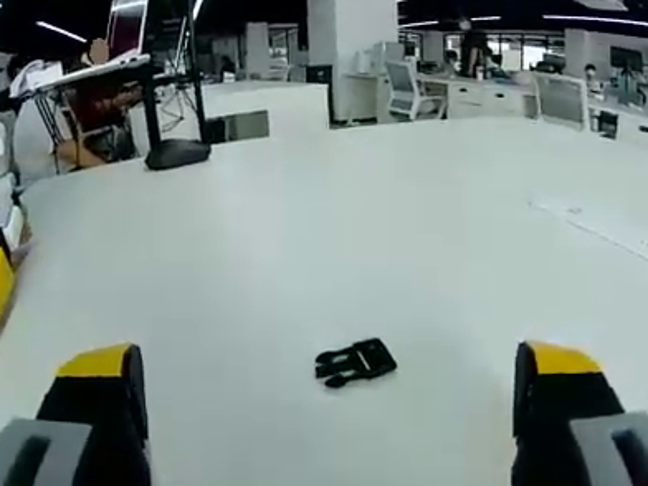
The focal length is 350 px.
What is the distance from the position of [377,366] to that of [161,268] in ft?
0.538

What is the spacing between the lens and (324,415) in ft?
0.422

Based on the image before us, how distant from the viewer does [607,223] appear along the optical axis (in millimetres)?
249

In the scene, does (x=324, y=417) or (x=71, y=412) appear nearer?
(x=71, y=412)

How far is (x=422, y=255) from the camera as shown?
0.232 metres

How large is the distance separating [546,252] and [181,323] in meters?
0.249

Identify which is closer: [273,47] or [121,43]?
[121,43]

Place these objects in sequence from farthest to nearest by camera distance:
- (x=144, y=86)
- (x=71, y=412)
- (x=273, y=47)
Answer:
(x=273, y=47)
(x=144, y=86)
(x=71, y=412)

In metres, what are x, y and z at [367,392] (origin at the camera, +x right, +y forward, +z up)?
(0.018, 0.138, -0.064)

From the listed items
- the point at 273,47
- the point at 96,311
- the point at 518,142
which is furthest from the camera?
the point at 273,47

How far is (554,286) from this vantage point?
185 mm

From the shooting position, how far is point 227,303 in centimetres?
19.5

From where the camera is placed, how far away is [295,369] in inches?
5.97

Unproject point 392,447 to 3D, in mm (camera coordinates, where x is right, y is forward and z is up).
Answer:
(25, 113, -77)

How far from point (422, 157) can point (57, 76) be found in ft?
2.749

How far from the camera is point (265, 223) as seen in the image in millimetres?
286

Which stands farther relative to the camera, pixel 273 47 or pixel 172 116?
pixel 273 47

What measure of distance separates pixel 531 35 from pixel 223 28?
15.524 ft

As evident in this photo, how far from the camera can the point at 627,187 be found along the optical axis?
1.074 feet

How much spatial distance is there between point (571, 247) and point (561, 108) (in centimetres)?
224.7

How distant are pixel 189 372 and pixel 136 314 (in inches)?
2.41

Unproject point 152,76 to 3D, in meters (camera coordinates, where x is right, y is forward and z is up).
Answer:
(-0.474, 0.793, 0.440)

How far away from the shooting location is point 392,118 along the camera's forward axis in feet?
11.588
